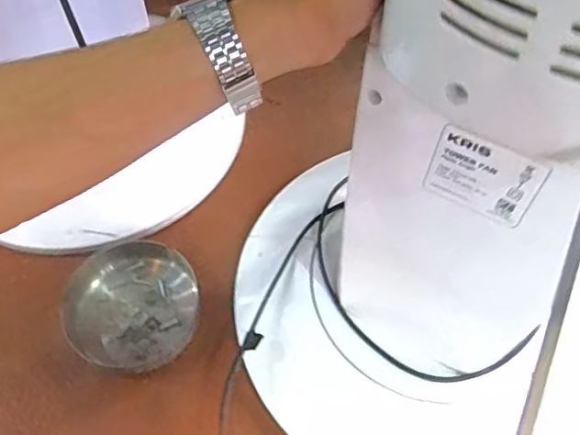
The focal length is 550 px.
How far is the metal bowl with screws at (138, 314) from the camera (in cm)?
50.5
